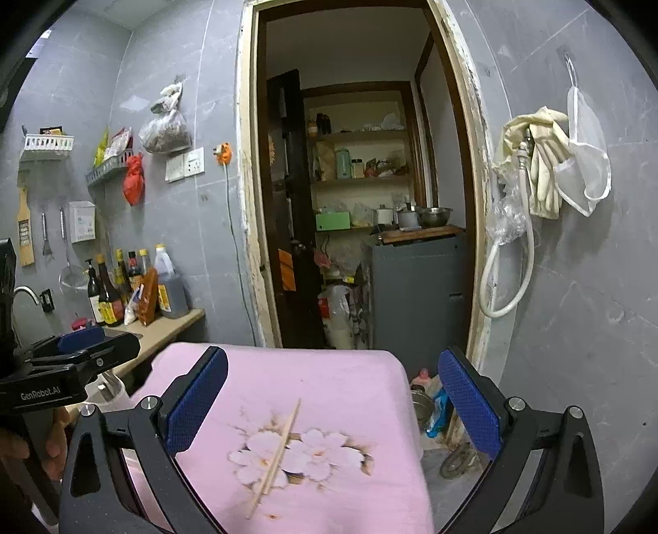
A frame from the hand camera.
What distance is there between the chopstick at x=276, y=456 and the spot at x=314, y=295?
138.1 cm

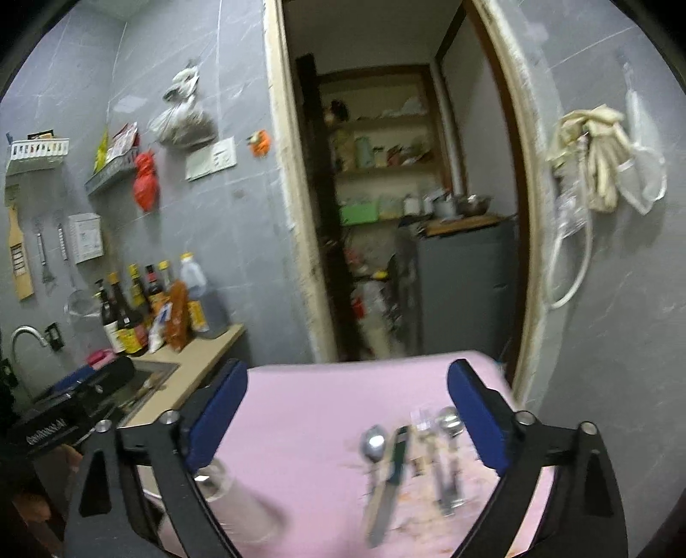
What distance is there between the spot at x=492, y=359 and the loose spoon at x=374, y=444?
114.8 cm

